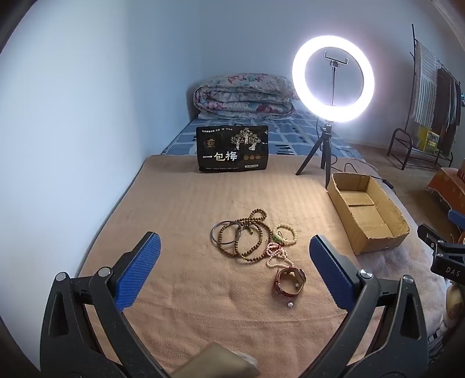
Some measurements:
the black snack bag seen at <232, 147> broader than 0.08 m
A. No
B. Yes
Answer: B
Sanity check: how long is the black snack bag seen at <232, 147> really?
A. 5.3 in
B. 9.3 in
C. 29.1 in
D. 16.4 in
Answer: B
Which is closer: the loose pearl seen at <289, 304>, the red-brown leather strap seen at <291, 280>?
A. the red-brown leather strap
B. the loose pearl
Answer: B
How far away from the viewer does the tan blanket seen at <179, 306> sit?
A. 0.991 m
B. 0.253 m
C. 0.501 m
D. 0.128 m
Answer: B
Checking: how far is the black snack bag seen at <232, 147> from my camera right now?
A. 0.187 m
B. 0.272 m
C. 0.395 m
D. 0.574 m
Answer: D
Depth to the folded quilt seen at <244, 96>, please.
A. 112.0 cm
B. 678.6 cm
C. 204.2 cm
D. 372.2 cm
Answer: A
